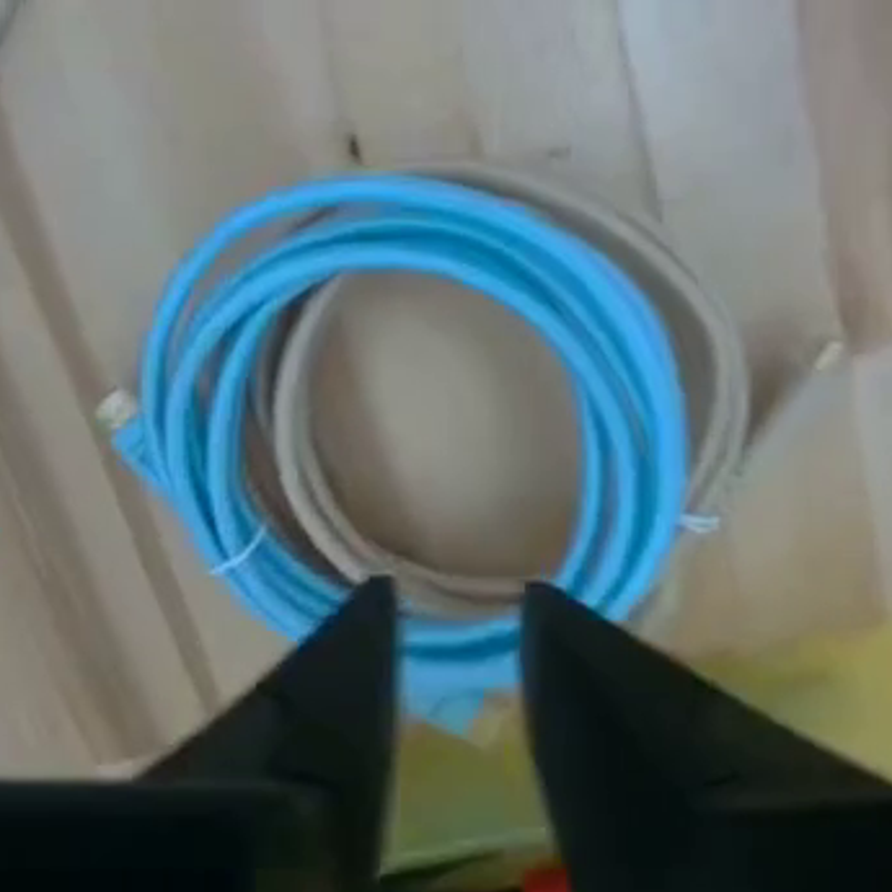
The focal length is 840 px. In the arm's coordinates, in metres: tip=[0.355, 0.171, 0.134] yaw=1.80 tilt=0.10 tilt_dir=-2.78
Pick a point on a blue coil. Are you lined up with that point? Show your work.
Blue coil: at (420, 417)
Where the gripper would land: (427, 406)
Error right in the image ≈ -0.002 m
Error up in the image ≈ -0.004 m
Image right, in the arm's axes = (cos(yaw), sin(yaw)) = (cos(1.80), sin(1.80)) = (-0.227, 0.974)
Image up, in the arm's axes = (-sin(yaw), cos(yaw)) = (-0.974, -0.227)
Move = error right * image right + error up * image up = -0.002 * (-0.227, 0.974) + (-0.004) * (-0.974, -0.227) = (0.004, -0.001) m
New position = tip + move = (0.355, 0.171) + (0.004, -0.001) = (0.359, 0.170) m
Length of the move = sqrt(0.004^2 + (-0.001)^2) = 0.004 m
Lined up (within 0.02 m)? 0.004 < 0.02, so yes
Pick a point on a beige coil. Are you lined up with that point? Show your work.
Beige coil: at (332, 451)
Where the gripper would land: (427, 406)
Error right in the image ≈ -0.028 m
Error up in the image ≈ -0.014 m
Image right, in the arm's axes = (cos(yaw), sin(yaw)) = (cos(1.80), sin(1.80)) = (-0.227, 0.974)
Image up, in the arm's axes = (-sin(yaw), cos(yaw)) = (-0.974, -0.227)
Move = error right * image right + error up * image up = -0.028 * (-0.227, 0.974) + (-0.014) * (-0.974, -0.227) = (0.020, -0.024) m
New position = tip + move = (0.355, 0.171) + (0.020, -0.024) = (0.375, 0.147) m
Length of the move = sqrt(0.020^2 + (-0.024)^2) = 0.031 m
Lined up (within 0.02 m)? 0.031 >= 0.02, so no
